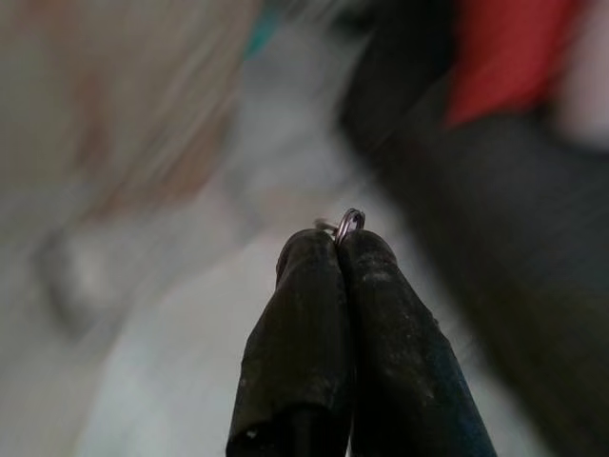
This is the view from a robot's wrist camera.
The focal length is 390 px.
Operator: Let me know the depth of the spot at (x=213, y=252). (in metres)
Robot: 0.832 metres
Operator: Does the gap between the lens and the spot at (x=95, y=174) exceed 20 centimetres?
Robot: yes
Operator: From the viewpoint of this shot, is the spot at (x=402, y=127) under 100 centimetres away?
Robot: yes
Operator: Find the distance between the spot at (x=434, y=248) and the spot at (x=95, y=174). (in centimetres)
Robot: 66.0 centimetres
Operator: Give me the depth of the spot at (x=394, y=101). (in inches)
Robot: 32.6 inches
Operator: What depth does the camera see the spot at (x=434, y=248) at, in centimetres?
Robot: 82.6 centimetres
